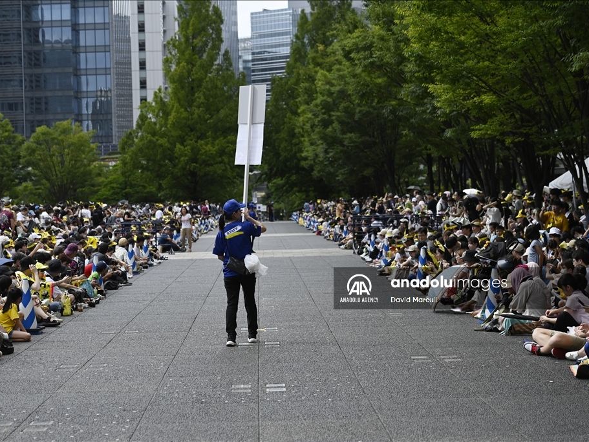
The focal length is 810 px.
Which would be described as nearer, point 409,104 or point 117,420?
point 117,420

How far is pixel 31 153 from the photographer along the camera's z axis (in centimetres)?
5788

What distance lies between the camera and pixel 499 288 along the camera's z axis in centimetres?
1259

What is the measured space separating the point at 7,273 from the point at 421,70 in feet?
45.4

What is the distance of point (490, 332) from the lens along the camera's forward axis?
1138 cm

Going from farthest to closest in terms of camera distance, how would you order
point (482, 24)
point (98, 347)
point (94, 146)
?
1. point (94, 146)
2. point (482, 24)
3. point (98, 347)

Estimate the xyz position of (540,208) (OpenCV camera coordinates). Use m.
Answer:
(6.92, -0.36, 22.87)

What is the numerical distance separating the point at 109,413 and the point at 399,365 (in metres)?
3.47

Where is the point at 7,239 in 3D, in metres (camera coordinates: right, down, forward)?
(-6.27, 0.40, 17.65)

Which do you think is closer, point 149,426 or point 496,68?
point 149,426

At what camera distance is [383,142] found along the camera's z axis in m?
42.2

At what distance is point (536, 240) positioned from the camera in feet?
46.6

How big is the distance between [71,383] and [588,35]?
455 inches

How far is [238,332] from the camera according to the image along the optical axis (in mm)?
11662

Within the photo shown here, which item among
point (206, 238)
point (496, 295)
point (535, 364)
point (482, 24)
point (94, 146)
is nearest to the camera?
point (535, 364)

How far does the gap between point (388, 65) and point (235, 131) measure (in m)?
33.9

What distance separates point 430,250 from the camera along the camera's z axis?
17415mm

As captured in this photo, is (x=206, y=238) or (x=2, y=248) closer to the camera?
(x=2, y=248)

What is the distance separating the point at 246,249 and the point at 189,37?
54.9 m

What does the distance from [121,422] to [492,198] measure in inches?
782

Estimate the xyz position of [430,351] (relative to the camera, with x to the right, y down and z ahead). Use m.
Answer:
(1.68, 1.60, 9.99)

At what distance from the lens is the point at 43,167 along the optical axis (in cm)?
5908

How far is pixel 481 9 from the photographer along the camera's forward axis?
1915 cm
